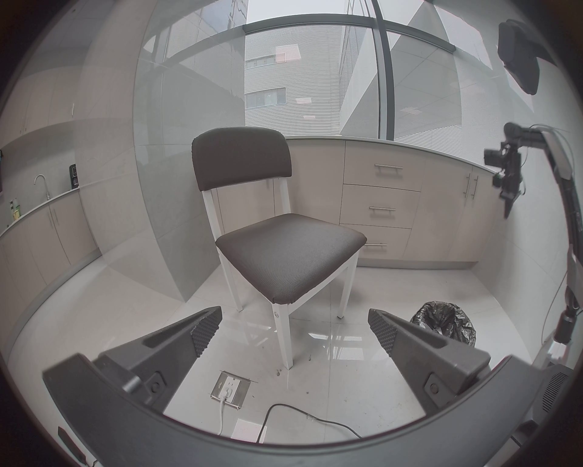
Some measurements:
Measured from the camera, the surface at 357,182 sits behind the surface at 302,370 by two hundred eighty-six millimetres.
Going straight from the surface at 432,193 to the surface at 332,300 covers eight hundred twenty-two millimetres.
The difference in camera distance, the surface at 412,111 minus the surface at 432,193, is one hundred sixty-five millimetres.
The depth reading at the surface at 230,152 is four hundred sixty-three millimetres.
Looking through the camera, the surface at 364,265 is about one thousand thirty-four millimetres away.
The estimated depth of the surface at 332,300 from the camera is seven hundred ninety-seven millimetres.
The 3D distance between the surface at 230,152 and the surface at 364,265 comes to one thousand thirty-four millimetres.
